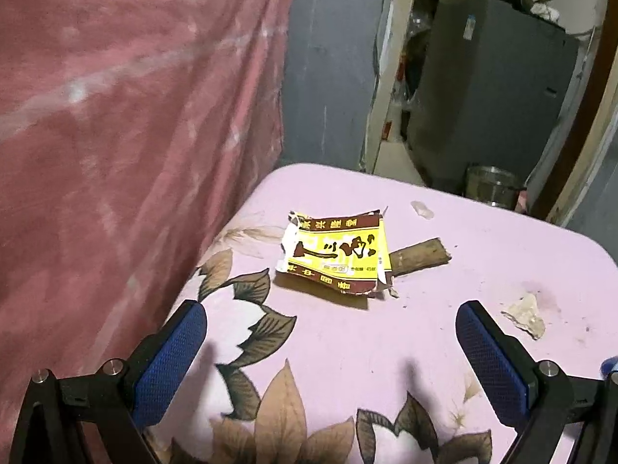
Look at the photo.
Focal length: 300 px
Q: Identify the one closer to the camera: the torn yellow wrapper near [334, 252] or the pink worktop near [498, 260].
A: the torn yellow wrapper
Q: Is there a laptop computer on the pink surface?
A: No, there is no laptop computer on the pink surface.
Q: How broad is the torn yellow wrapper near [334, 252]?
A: 6.5cm
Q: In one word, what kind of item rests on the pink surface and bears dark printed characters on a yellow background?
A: Wrapper
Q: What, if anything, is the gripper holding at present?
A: Nothing at all
